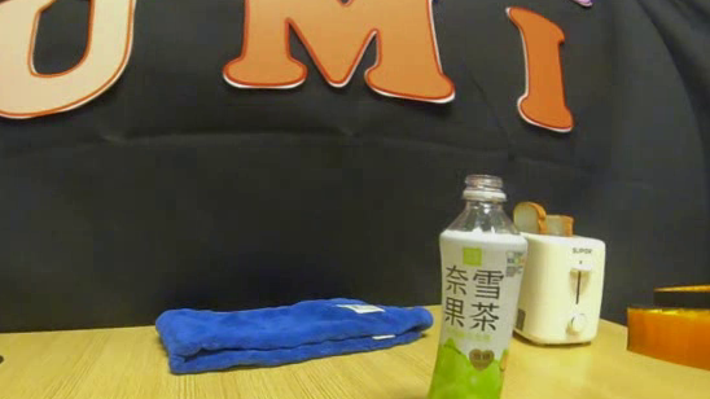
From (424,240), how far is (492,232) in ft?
1.445

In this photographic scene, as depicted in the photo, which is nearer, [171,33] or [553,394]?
[553,394]

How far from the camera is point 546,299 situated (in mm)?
531

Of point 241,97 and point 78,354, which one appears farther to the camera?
point 241,97

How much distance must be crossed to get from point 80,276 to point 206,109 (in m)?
0.352

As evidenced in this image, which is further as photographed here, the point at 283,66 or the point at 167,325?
the point at 283,66

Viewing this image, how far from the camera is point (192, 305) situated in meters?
0.581

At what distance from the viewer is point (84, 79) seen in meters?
0.526

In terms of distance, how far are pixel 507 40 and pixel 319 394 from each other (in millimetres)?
779

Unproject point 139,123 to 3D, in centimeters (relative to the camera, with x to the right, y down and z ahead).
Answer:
(-30.5, -14.5, 55.3)

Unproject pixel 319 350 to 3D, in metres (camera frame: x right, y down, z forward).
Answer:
(-0.040, 0.212, 0.484)

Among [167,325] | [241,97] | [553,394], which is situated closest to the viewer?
[553,394]

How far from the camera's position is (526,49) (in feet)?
2.479

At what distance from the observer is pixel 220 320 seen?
1.669 ft

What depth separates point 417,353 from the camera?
1.650ft

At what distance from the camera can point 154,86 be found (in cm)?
56.0

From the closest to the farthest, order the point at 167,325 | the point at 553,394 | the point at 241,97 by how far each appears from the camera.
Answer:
the point at 553,394
the point at 167,325
the point at 241,97

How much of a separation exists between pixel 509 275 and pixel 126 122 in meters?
0.553

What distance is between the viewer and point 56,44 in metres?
0.508

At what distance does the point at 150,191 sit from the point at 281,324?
294 millimetres

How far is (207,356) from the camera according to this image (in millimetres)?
427

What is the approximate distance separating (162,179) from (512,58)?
687 mm

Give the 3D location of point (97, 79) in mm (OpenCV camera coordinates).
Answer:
(-365, -238, 532)
